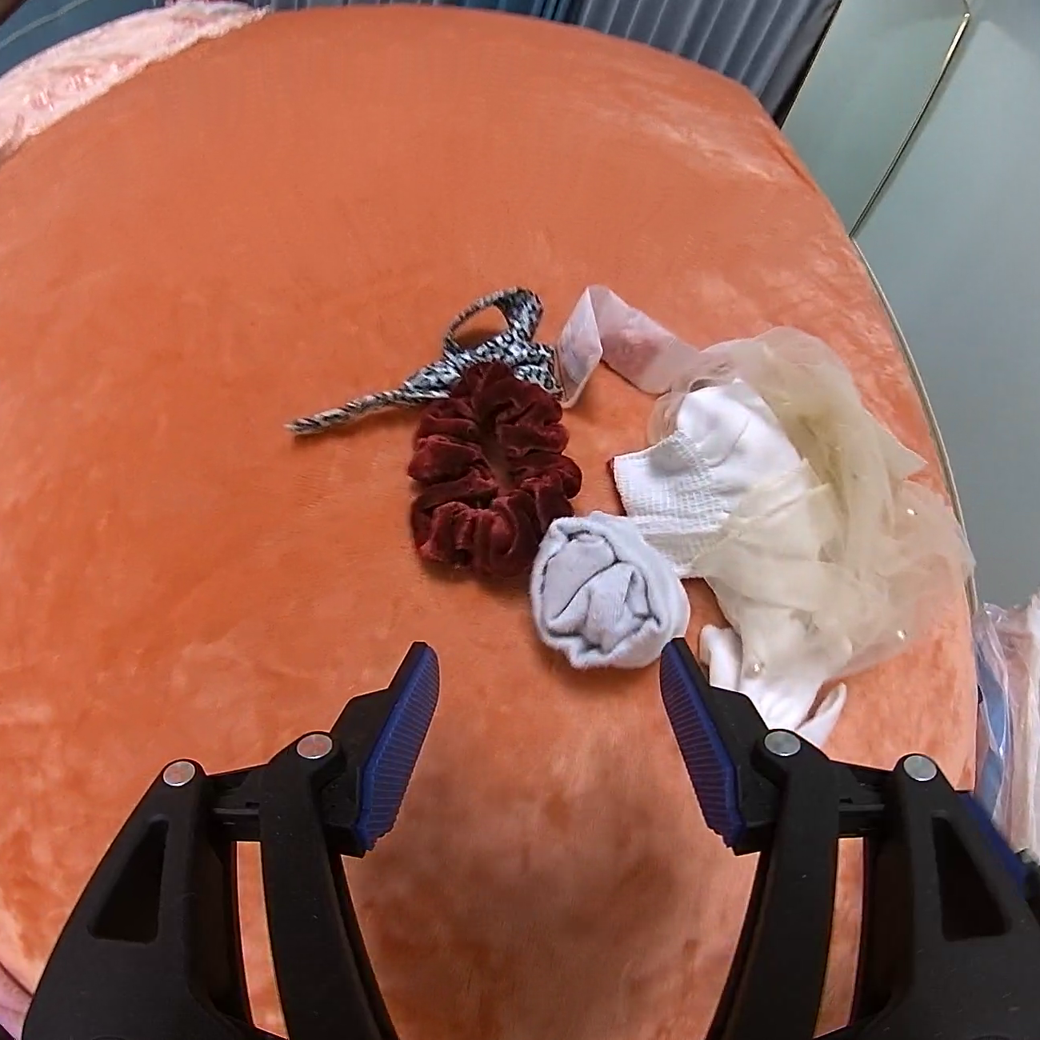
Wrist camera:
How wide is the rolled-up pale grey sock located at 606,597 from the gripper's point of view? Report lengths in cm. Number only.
5.2
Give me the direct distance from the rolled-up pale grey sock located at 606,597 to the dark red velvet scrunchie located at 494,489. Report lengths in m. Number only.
0.067
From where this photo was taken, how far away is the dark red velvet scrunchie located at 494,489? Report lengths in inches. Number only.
7.6
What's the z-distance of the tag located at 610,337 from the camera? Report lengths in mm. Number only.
236
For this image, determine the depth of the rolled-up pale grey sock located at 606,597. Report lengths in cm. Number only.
15.2
